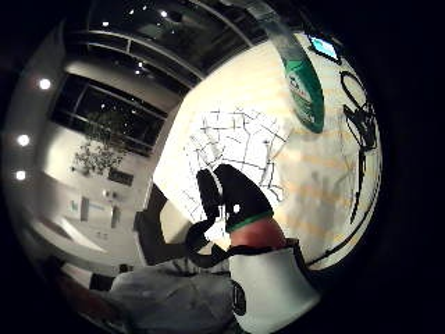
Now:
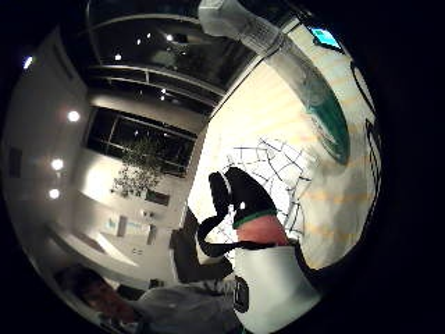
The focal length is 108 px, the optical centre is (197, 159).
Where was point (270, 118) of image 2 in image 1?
[248, 95]
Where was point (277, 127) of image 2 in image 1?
[253, 102]
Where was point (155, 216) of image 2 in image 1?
[117, 197]
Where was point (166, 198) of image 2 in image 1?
[129, 178]
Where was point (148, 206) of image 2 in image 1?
[110, 186]
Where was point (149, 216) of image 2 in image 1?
[112, 197]
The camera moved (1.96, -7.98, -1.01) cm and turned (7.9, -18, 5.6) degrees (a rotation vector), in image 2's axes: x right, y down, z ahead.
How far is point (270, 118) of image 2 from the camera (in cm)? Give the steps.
Match in image 1: (248, 95)
Lens distortion: too large to triangulate
Depth by eye ≈ 31.7 cm
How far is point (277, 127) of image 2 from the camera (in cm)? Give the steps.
Match in image 1: (253, 102)
Lens distortion: too large to triangulate
Depth by eye ≈ 28.1 cm
